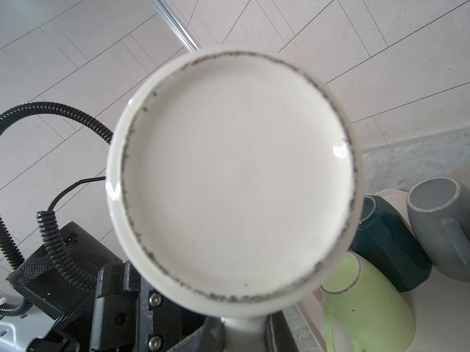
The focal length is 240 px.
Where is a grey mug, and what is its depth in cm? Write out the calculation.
Pixel: (446, 207)
Edges: (442, 177), (458, 280)
Apparent span = sqrt((458 - 442)^2 + (280 - 177)^2) = 104 px
Physical span: about 11.7 cm
Depth = focal length * physical span / apparent span = 240 * 11.7 / 104 = 27.0 cm
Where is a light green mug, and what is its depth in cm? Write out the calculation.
Pixel: (363, 300)
Edges: (324, 319), (400, 294)
Apparent span = sqrt((400 - 324)^2 + (319 - 294)^2) = 80 px
Physical span: about 9.4 cm
Depth = focal length * physical span / apparent span = 240 * 9.4 / 80 = 28.2 cm
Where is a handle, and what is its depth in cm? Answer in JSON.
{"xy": [457, 238], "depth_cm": 24.5}
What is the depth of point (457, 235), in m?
0.24
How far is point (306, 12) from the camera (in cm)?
51.8
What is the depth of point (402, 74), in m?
0.48
